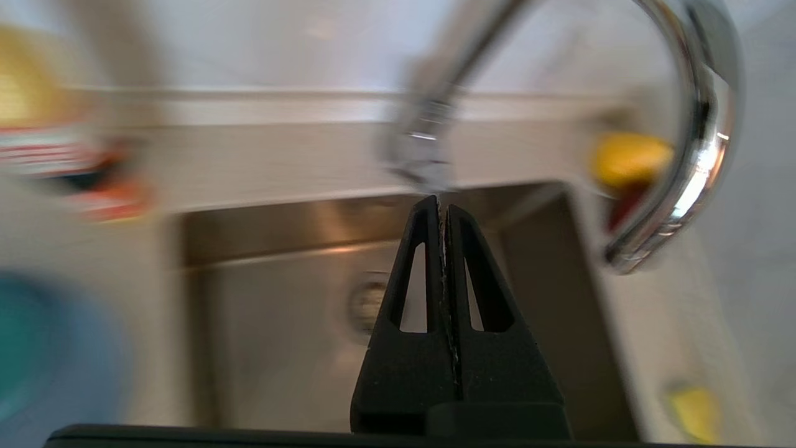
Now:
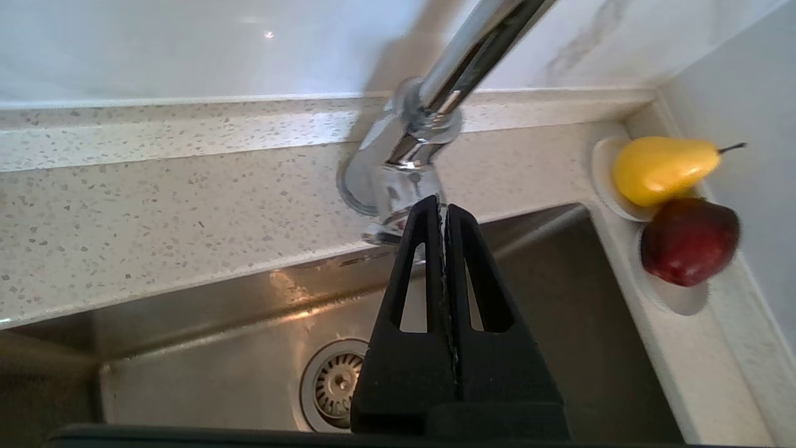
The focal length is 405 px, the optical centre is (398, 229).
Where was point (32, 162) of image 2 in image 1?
[202, 121]
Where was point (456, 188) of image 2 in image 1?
[463, 158]
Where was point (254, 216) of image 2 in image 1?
[321, 165]
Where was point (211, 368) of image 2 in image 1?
[279, 279]
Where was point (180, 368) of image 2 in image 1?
[259, 276]
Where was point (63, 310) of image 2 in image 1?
[214, 206]
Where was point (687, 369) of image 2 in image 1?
[632, 312]
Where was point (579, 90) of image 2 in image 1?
[566, 92]
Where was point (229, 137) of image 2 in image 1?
[310, 113]
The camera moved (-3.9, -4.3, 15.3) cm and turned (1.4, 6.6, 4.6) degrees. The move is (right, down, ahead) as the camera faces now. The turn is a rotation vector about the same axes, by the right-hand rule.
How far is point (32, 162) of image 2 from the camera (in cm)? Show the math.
Match in image 1: (202, 121)
Lens distortion: small
Without the rotation = (202, 121) rotated by (-1.4, -6.6, -4.6) degrees = (134, 144)
Disparity in x = 134 - 32 = 102 px
Pixels from centre = 134 - 398 = -264 px
Depth = (focal length × move right - pixels from centre × move ahead) / disparity = (405 × (-3.9) - (-264) × 15.3) / 102 = (-1579.5 - (-4039.2)) / 102 = 2459.7 / 102 = 24.1 cm
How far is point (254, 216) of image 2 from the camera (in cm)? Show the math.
Match in image 1: (321, 165)
Lens distortion: small
Without the rotation = (321, 165) rotated by (-1.4, -6.6, -4.6) degrees = (267, 182)
Disparity in y = 182 - 216 = -34 px
Pixels from centre = 182 - 229 = -47 px
Depth = (focal length × move down - pixels from centre × move ahead) / disparity = (405 × (-4.3) - (-47) × 15.3) / (-34) = (-1741.5 - (-719.1)) / (-34) = -1022.4 / (-34) = 30.1 cm
